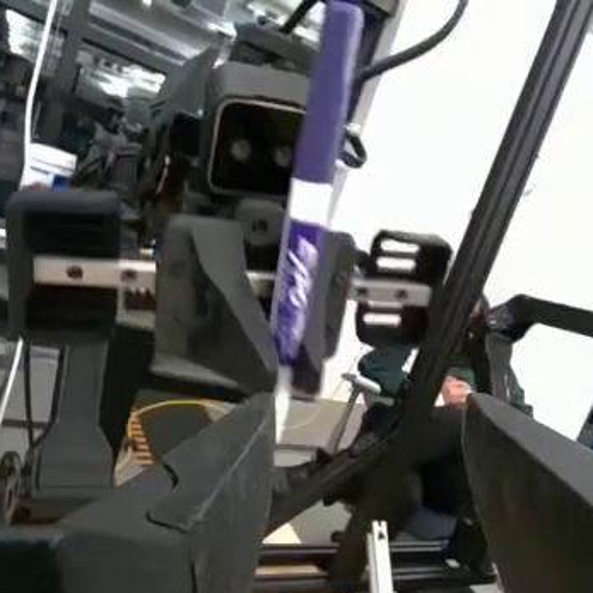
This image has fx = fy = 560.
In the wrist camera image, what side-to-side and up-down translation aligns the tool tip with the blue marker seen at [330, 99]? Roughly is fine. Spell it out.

zero centimetres to the left, six centimetres up

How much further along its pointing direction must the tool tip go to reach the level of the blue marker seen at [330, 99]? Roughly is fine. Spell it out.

eight centimetres

